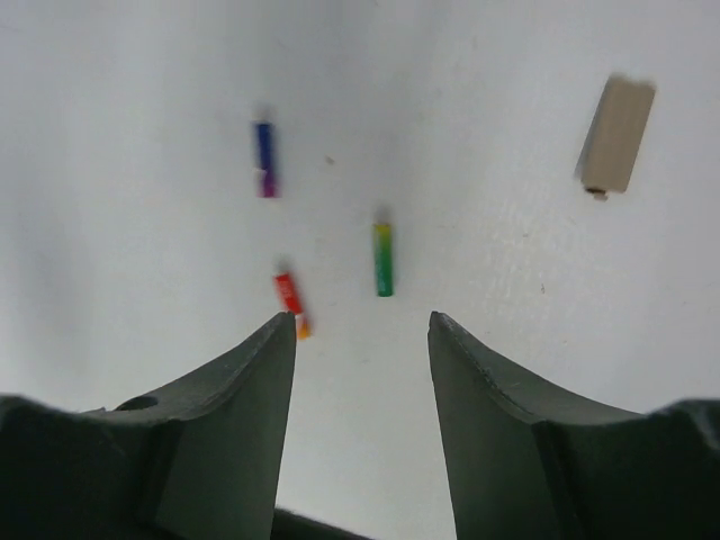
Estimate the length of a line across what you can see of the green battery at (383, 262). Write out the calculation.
Real size ≈ 4.5 cm
Edges: (382, 223), (384, 296)
Size in pixels = sqrt((384 - 382)^2 + (296 - 223)^2) = 73 px
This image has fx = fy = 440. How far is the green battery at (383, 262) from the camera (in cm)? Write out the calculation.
Depth = focal length * real size / size in pixels = 440 * 4.5 / 73 = 27.1 cm
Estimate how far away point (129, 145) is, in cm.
27.6
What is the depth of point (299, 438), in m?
0.307
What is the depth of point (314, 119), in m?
0.257
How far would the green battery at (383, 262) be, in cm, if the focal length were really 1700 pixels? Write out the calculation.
Depth = focal length * real size / size in pixels = 1700 * 4.5 / 73 = 104.8 cm
